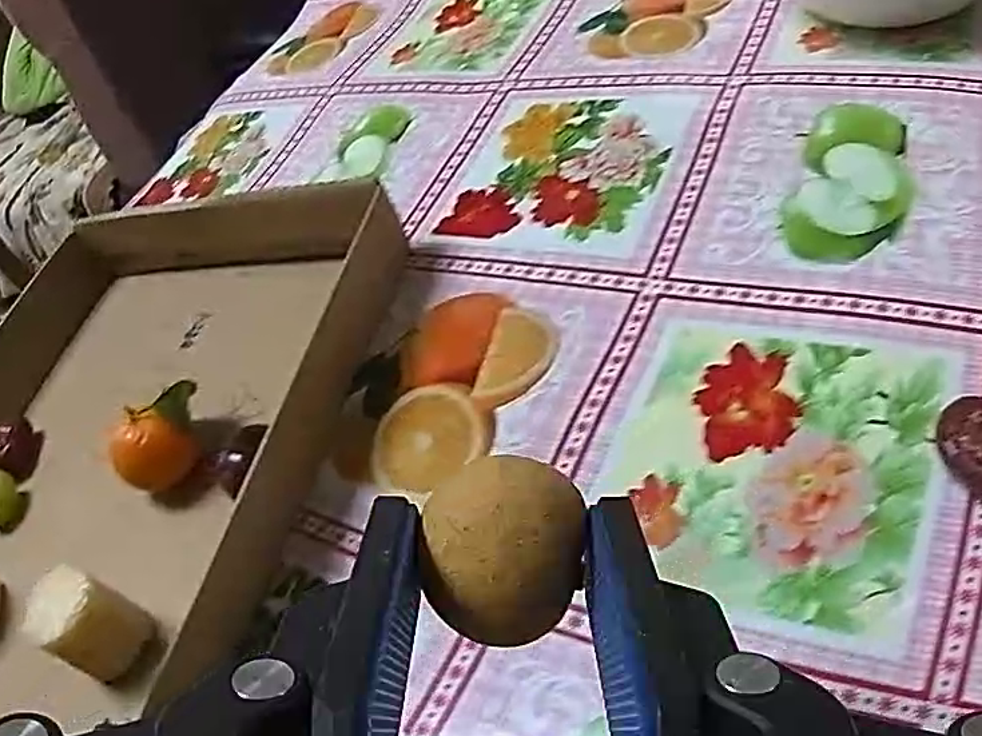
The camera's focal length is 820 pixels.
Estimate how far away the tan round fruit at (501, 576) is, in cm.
12.1
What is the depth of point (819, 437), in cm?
22.0
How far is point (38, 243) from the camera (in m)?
1.828
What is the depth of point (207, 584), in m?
0.215
